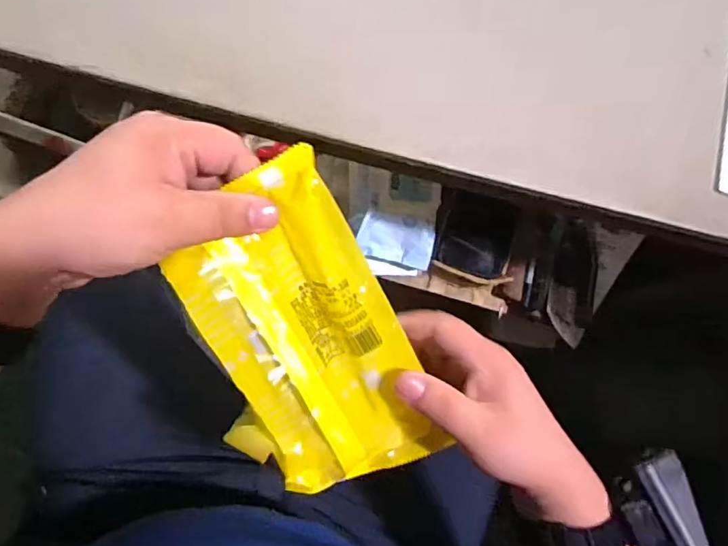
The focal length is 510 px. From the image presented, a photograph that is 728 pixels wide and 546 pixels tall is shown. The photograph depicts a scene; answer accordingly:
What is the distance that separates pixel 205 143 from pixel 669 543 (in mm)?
356

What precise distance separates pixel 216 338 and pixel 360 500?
276mm

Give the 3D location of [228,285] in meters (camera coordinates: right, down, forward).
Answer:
(-0.077, 0.008, 0.279)

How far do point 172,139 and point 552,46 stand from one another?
0.341 m

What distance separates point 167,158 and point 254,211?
1.97 inches

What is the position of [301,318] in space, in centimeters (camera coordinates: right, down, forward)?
(-4.0, 2.8, 30.4)

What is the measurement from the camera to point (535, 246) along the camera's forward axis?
0.614m

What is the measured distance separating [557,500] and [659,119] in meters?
0.295

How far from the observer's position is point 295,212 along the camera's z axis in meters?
0.277

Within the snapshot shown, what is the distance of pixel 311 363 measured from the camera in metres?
0.309

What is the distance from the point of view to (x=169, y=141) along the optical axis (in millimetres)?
251

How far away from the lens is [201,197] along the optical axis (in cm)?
25.5

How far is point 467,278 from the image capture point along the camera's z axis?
581 millimetres

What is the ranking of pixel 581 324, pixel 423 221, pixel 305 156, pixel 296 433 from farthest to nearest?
pixel 581 324 > pixel 423 221 > pixel 296 433 > pixel 305 156

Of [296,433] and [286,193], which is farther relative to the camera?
[296,433]

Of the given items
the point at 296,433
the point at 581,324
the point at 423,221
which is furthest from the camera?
the point at 581,324

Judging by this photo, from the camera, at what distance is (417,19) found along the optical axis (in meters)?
0.486

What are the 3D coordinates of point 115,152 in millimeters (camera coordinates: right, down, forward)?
(-122, -57, 244)

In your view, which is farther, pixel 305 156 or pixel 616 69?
pixel 616 69

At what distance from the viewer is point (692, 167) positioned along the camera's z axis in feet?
1.388

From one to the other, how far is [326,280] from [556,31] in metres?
0.313

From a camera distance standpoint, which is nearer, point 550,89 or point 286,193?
point 286,193

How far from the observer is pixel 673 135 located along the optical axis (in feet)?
1.412
